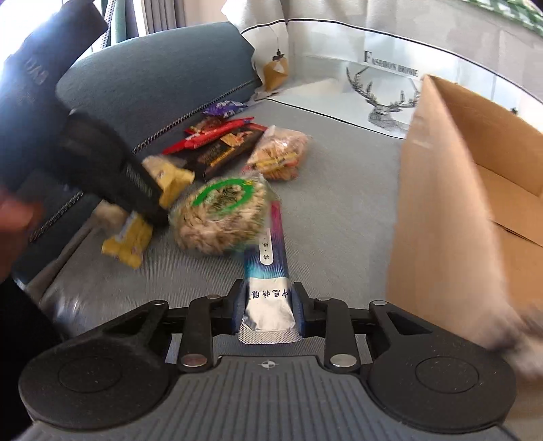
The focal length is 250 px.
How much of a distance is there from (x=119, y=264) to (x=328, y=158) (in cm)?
26.8

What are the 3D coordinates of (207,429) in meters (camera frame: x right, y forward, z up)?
(-0.011, 0.035, -0.038)

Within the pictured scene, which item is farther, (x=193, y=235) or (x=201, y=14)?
(x=201, y=14)

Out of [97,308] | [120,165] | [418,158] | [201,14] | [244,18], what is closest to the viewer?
[120,165]

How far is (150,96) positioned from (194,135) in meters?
0.092

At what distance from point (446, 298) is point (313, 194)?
0.638 feet

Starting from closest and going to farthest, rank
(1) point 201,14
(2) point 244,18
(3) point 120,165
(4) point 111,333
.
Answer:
1. (4) point 111,333
2. (3) point 120,165
3. (2) point 244,18
4. (1) point 201,14

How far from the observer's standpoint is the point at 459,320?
0.217 feet

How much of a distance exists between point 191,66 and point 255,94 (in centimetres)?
21.6

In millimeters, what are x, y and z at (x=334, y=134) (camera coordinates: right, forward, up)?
(98, 355, 139)

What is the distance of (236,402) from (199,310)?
0.045m

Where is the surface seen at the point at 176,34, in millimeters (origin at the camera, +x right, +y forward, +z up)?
(-146, 295, 305)

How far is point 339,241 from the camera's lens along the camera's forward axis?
0.732 ft

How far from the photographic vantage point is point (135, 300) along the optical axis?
179 millimetres

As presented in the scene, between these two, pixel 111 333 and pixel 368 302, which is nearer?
pixel 111 333

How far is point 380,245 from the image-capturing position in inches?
8.68

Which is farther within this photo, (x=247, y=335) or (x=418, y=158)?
(x=418, y=158)

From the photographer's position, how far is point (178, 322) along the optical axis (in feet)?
0.275

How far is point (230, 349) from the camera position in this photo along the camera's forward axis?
14.7 cm

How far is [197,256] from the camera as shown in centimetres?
21.0

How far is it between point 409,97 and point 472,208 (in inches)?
19.59

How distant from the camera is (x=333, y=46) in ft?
1.396

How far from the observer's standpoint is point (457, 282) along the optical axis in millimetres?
76
